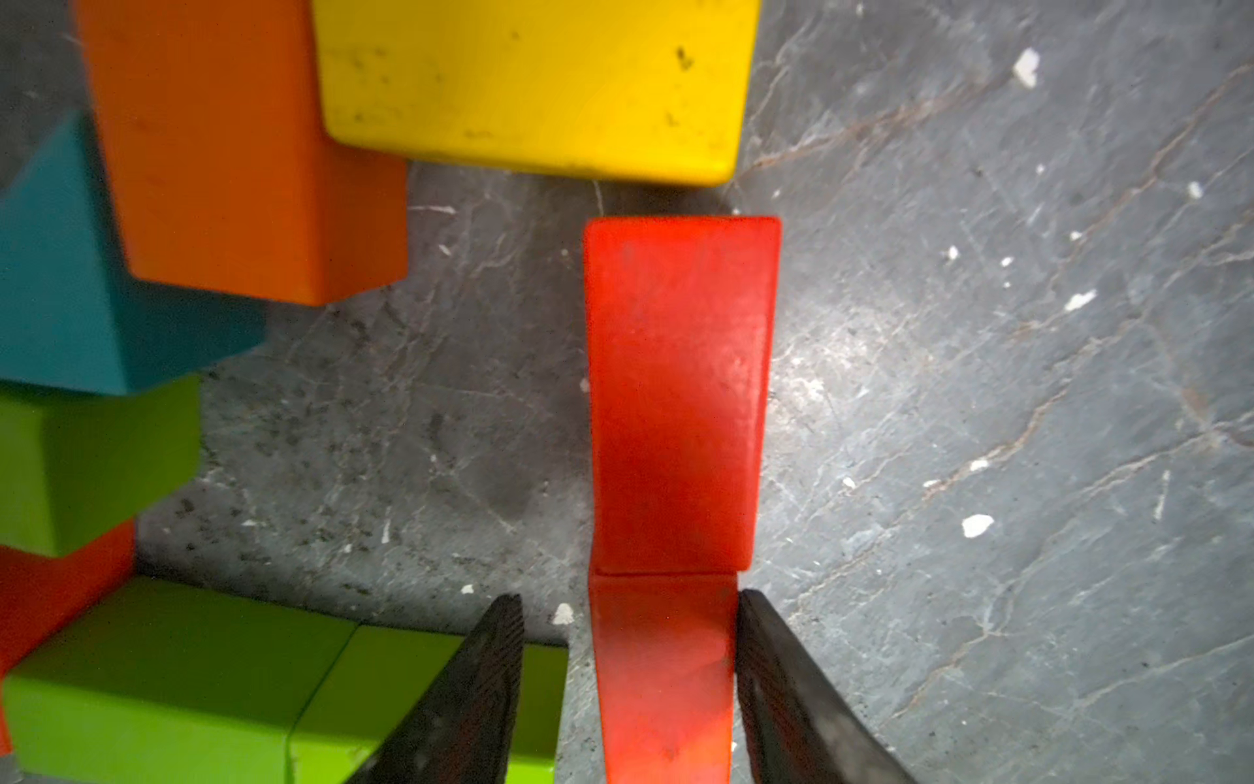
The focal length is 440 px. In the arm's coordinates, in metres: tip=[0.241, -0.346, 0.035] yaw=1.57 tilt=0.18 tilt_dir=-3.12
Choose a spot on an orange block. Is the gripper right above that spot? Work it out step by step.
Orange block: at (663, 619)
Where the gripper would land: (626, 625)
Error right in the image: about 0.008 m
Error up in the image: about 0.010 m
Image right, in the arm's axes = (cos(yaw), sin(yaw)) = (cos(1.57), sin(1.57)) = (0.001, 1.000)
Image up, in the arm's axes = (-sin(yaw), cos(yaw)) = (-1.000, 0.001)
Move = error right * image right + error up * image up = 0.008 * (0.001, 1.000) + 0.010 * (-1.000, 0.001) = (-0.010, 0.008) m
New position = tip + move = (0.241, -0.346) + (-0.010, 0.008) = (0.231, -0.338) m
Distance to move = sqrt((-0.010)^2 + 0.008^2) = 0.013 m
Lined up (within 0.02 m)? 0.013 < 0.02, so yes
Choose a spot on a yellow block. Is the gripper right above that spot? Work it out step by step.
Yellow block: at (581, 88)
Where the gripper would land: (626, 625)
Error right in the image: about -0.005 m
Error up in the image: about 0.093 m
Image right, in the arm's axes = (cos(yaw), sin(yaw)) = (cos(1.57), sin(1.57)) = (0.001, 1.000)
Image up, in the arm's axes = (-sin(yaw), cos(yaw)) = (-1.000, 0.001)
Move = error right * image right + error up * image up = -0.005 * (0.001, 1.000) + 0.093 * (-1.000, 0.001) = (-0.093, -0.005) m
New position = tip + move = (0.241, -0.346) + (-0.093, -0.005) = (0.148, -0.351) m
Distance to move = sqrt((-0.093)^2 + (-0.005)^2) = 0.093 m
Lined up (within 0.02 m)? 0.093 >= 0.02, so no
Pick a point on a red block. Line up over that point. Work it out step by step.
Red block: at (676, 276)
Where the gripper would land: (626, 625)
Error right in the image: about 0.008 m
Error up in the image: about 0.070 m
Image right, in the arm's axes = (cos(yaw), sin(yaw)) = (cos(1.57), sin(1.57)) = (0.001, 1.000)
Image up, in the arm's axes = (-sin(yaw), cos(yaw)) = (-1.000, 0.001)
Move = error right * image right + error up * image up = 0.008 * (0.001, 1.000) + 0.070 * (-1.000, 0.001) = (-0.070, 0.008) m
New position = tip + move = (0.241, -0.346) + (-0.070, 0.008) = (0.171, -0.338) m
Distance to move = sqrt((-0.070)^2 + 0.008^2) = 0.070 m
Lined up before moving (within 0.02 m)? 0.070 >= 0.02, so no
